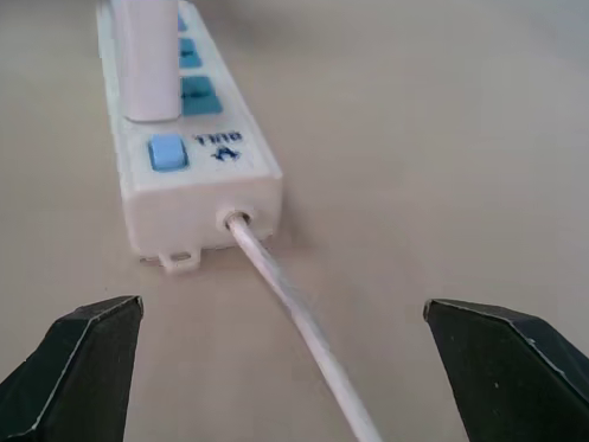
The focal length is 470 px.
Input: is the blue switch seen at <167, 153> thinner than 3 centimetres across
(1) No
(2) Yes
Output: 2
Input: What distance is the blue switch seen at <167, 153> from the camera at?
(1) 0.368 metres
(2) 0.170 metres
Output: 2
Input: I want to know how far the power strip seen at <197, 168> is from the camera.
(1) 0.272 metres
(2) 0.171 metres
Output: 2
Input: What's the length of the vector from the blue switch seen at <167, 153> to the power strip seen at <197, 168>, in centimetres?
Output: 1.2 centimetres
